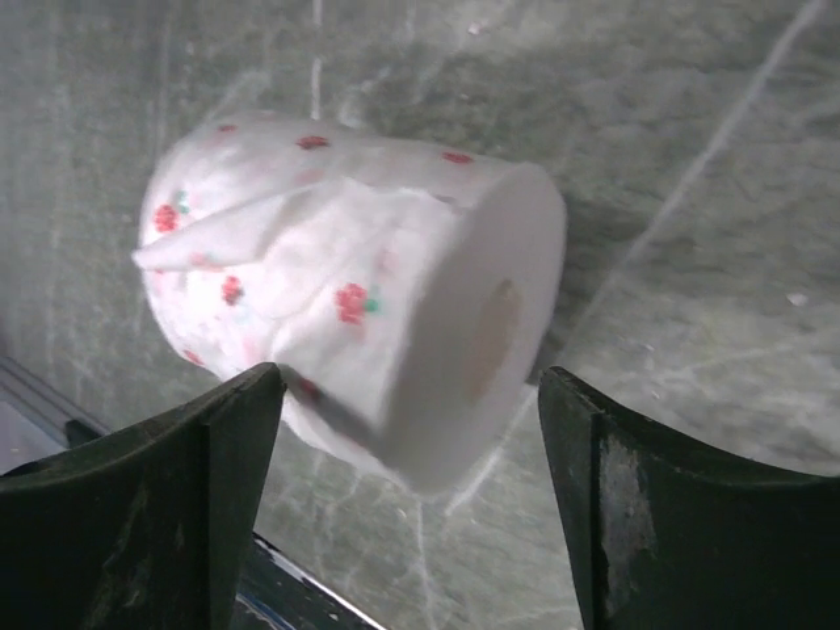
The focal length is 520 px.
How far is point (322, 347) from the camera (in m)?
0.137
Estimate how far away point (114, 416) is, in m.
0.470
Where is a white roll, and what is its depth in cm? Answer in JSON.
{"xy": [383, 268], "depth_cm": 12.7}
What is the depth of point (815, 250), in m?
0.155
